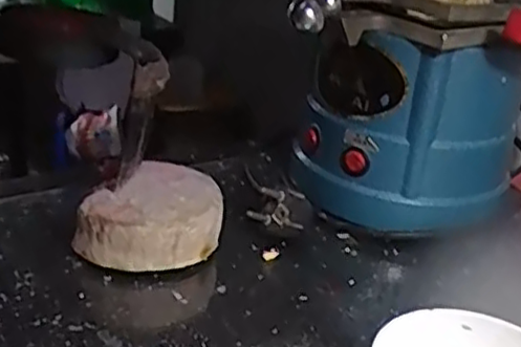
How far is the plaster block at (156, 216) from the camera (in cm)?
47.2
